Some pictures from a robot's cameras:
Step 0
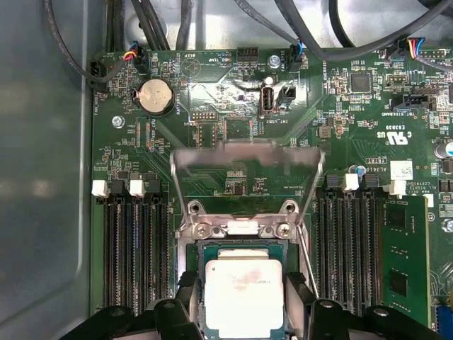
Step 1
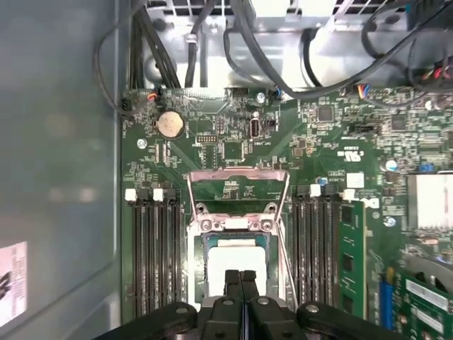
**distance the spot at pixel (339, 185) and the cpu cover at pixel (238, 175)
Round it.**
8 cm.

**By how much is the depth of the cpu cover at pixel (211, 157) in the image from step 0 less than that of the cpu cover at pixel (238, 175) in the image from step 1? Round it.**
5 cm.

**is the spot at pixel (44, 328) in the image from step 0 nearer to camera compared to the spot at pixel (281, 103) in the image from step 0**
Yes.

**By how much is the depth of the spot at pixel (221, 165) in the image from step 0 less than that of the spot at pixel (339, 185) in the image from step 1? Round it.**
5 cm.

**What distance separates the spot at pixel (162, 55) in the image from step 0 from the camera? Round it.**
17 cm.

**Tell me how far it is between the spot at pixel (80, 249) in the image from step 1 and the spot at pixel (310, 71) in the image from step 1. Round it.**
21 cm.

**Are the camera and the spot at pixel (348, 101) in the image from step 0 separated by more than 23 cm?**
No.

